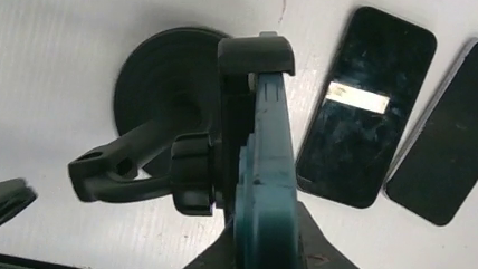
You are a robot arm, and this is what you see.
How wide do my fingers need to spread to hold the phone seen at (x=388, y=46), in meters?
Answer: 0.072 m
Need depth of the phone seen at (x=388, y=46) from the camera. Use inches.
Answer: 14.2 in
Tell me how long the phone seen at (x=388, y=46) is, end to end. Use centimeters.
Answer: 14.7 cm
